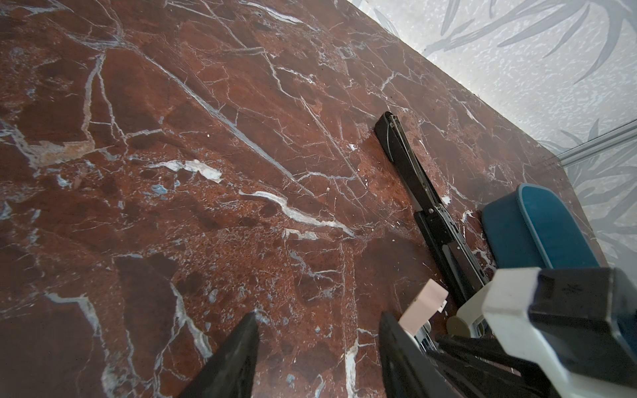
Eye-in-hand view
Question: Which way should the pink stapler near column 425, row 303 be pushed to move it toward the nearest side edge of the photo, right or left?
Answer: Right.

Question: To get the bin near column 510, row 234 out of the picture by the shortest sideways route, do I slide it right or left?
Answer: Right.

